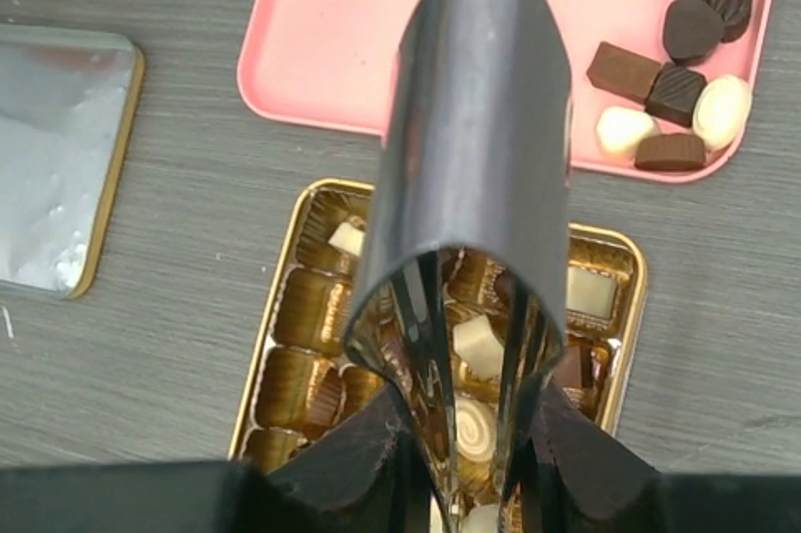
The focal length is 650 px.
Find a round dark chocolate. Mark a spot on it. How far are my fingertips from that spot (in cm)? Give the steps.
Where the fingertips would meet: at (478, 375), depth: about 14.9 cm
Round dark chocolate: at (693, 30), depth: about 33.7 cm
Forward = object depth - fingertip depth = 33.7 - 14.9 = 18.8 cm
Right of the fingertips: about 10.8 cm
Down from the fingertips: about -15.6 cm
Total distance = sqrt(forward^2 + right^2 + down^2) = sqrt(18.8^2 + 10.8^2 + (-15.6)^2) = 26.7 cm
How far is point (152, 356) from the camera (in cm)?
41.3
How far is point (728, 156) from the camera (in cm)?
33.0
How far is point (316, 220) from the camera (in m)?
0.35
